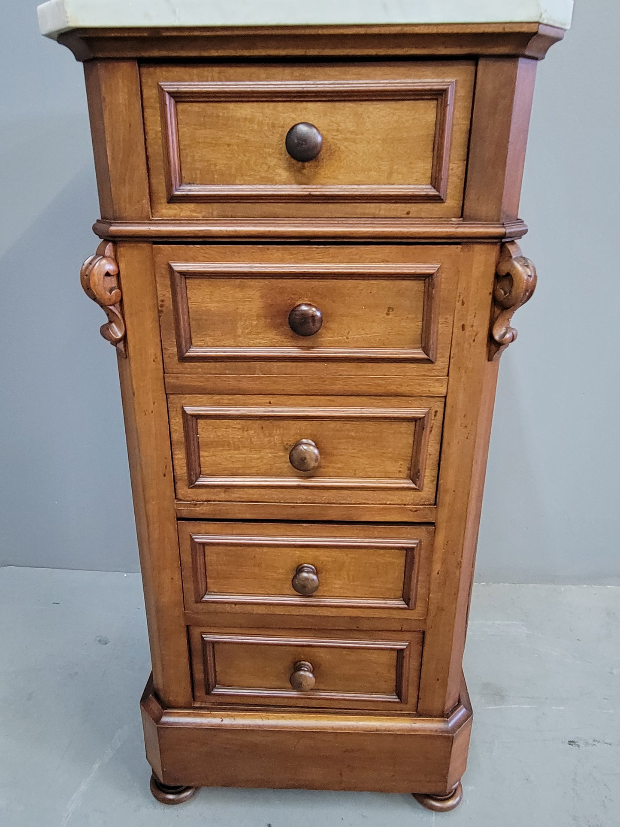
the molded base trim camera depth (cm) = 94.8
the top drawer at (351, 121) distance from viewpoint (cm) = 74.2
pixel (464, 130) observed depth (cm) = 73.9
est. distance the carved wood corner ornament at (509, 296) to pixel (464, 130) (cm) = 14.9
the carved wood corner ornament at (509, 296) z-depth (cm) = 77.0
the drawer panel molding at (295, 95) distance from viewpoint (cm) = 73.8
Euclidean distance the bottom drawer at (306, 669) to the top drawer at (351, 121) (cm) = 55.8
